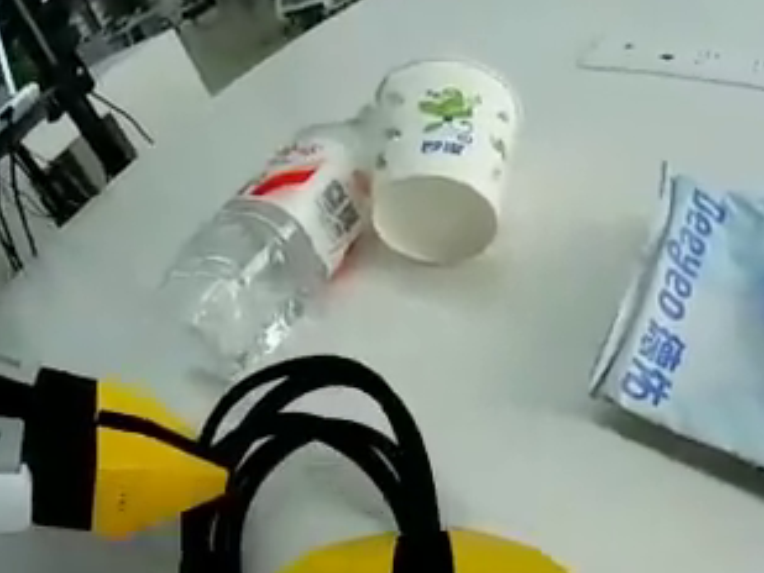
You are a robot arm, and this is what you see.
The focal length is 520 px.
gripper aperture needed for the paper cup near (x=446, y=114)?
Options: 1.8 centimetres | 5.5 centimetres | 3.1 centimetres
5.5 centimetres

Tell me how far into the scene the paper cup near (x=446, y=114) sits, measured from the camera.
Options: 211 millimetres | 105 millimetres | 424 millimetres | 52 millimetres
211 millimetres

